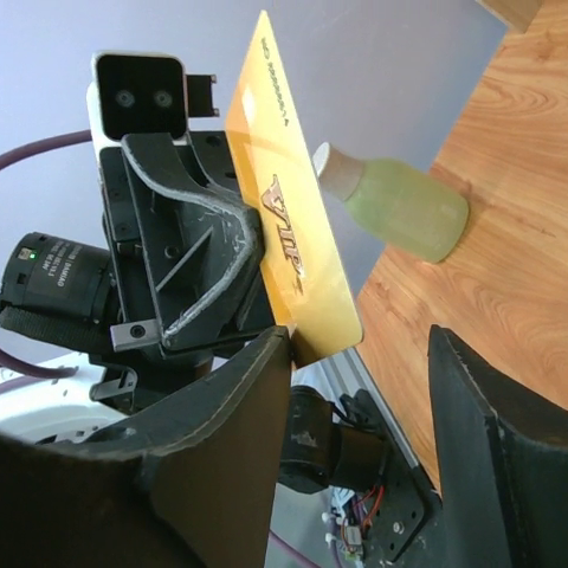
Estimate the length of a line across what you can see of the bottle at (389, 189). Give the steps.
True span ~ 8.2 cm
Opposite edges: (368, 231), (404, 163)
Span in pixels = sqrt((404 - 368)**2 + (231 - 163)**2) = 77 px
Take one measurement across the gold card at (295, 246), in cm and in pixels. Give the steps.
True span ~ 8.3 cm
Opposite edges: (242, 71), (328, 355)
Span in pixels = sqrt((328 - 242)**2 + (355 - 71)**2) = 297 px
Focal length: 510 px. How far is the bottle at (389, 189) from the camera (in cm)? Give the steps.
Depth = focal length * true span / span in pixels = 510 * 8.2 / 77 = 54.3 cm
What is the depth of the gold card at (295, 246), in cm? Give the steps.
Depth = focal length * true span / span in pixels = 510 * 8.3 / 297 = 14.3 cm
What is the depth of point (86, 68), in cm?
58.2
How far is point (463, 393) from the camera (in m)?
0.096
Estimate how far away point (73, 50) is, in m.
0.571
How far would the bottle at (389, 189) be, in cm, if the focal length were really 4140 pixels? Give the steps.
Depth = focal length * true span / span in pixels = 4140 * 8.2 / 77 = 440.9 cm
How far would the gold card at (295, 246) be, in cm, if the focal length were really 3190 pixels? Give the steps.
Depth = focal length * true span / span in pixels = 3190 * 8.3 / 297 = 89.1 cm
